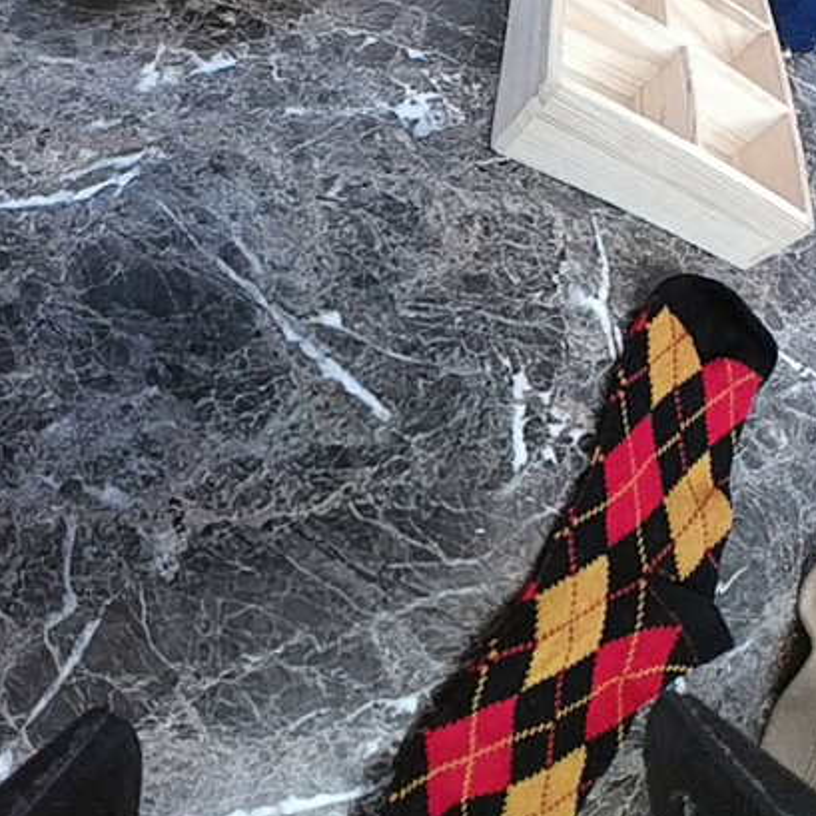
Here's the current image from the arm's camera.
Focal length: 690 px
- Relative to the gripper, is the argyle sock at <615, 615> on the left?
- No
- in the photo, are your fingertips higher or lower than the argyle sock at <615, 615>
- Lower
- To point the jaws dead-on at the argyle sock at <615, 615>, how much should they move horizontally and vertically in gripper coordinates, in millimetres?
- Right by 89 mm, down by 95 mm
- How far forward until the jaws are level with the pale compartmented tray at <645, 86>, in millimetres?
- 296 mm
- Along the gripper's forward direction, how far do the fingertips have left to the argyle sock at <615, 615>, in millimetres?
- 125 mm
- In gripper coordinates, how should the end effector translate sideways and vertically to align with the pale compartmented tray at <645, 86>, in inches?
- Right by 5.4 in, up by 3.9 in
